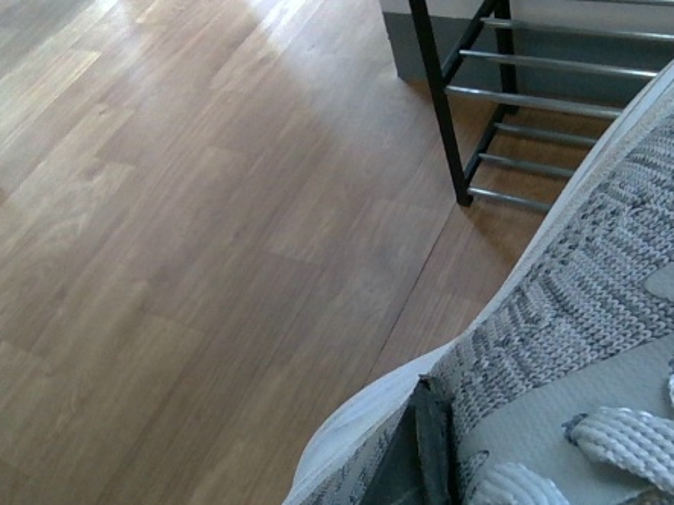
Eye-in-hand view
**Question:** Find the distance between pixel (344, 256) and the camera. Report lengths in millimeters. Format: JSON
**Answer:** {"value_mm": 787}

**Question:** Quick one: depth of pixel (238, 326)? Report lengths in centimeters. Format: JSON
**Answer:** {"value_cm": 76.7}

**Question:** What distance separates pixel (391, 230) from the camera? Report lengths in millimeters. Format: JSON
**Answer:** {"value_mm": 791}

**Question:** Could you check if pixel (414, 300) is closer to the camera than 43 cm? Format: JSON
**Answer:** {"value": false}

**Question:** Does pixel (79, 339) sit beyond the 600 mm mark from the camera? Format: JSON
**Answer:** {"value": true}

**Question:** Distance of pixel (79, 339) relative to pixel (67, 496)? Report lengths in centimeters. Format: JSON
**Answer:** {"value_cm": 21.6}

